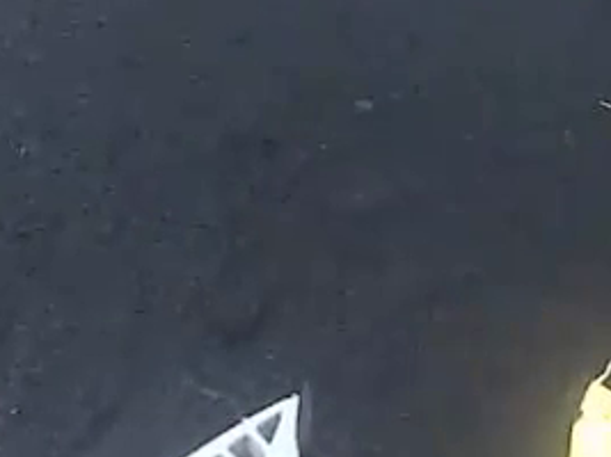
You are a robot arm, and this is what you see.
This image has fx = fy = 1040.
<question>Work out how much farther the spot at pixel (218, 49) lies from the camera than the spot at pixel (406, 332) does. In cm, please. No need to be exact.</question>
<answer>6 cm.</answer>
<question>Please determine how far apart the spot at pixel (344, 163) and the spot at pixel (406, 332) are. In cm, please. No need to be exact.</question>
<answer>5 cm.</answer>
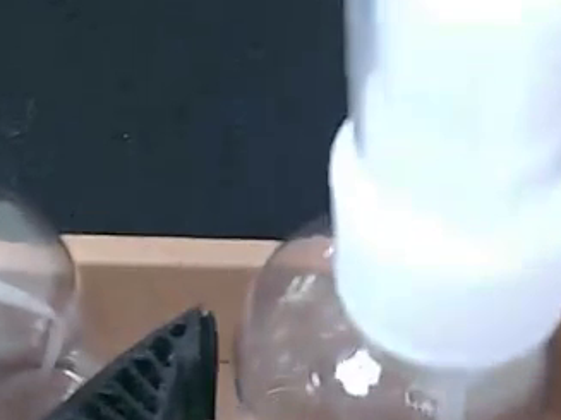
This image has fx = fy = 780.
<question>Work out how much farther the spot at pixel (321, 206) lies from the camera than the spot at pixel (205, 254) does. In cm, please. No need to be exact.</question>
<answer>6 cm.</answer>
<question>Please determine how far apart the spot at pixel (120, 247) and the spot at pixel (170, 93) are. In cm, please. No need to be exact.</question>
<answer>8 cm.</answer>
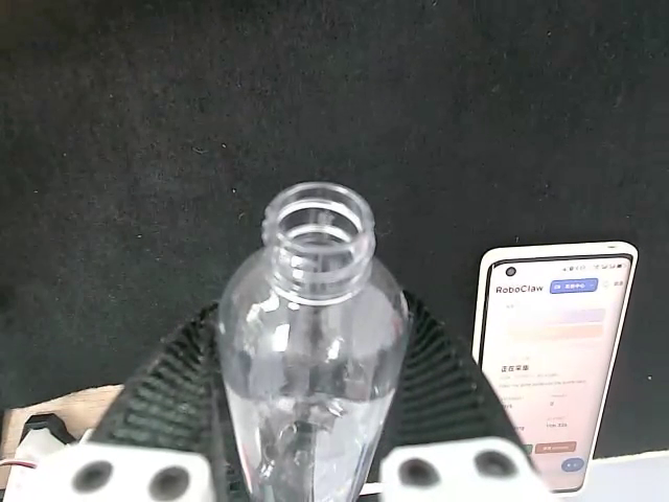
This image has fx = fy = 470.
<question>Work out how much farther the spot at pixel (610, 416) lies from the camera than the spot at pixel (32, 30) does. In cm, please. No need to be exact.</question>
<answer>9 cm.</answer>
<question>Please determine how far apart the spot at pixel (195, 156) and the spot at pixel (576, 448) are. In cm, please. No need to be exact.</question>
<answer>27 cm.</answer>
